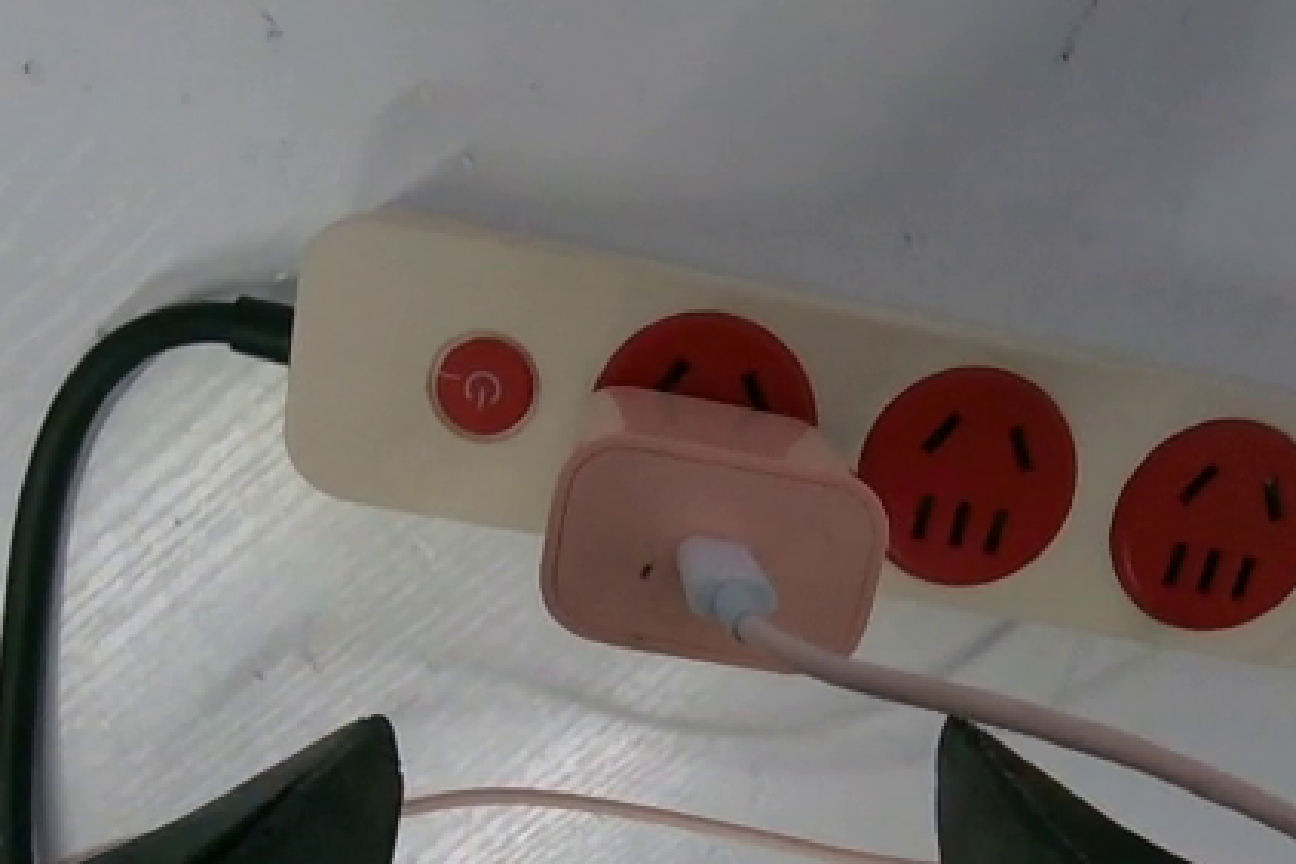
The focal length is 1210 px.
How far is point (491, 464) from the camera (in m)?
0.20
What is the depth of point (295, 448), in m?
0.19
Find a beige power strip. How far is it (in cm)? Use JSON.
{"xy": [451, 344], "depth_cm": 18.8}
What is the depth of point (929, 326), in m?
0.20
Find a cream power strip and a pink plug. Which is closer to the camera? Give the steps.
Cream power strip: at (1058, 488), depth ≈ 20.1 cm
Pink plug: at (663, 473), depth ≈ 14.8 cm
Depths: 14.8 < 20.1
Closer: pink plug
